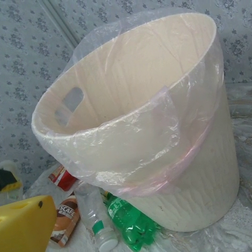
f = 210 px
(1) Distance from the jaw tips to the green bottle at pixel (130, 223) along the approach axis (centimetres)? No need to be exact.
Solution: 19 cm
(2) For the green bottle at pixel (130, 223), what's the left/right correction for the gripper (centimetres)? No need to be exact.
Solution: 4 cm left
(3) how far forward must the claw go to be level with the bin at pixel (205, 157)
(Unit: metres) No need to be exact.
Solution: 0.14 m
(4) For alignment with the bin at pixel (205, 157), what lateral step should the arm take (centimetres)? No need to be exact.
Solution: 6 cm right
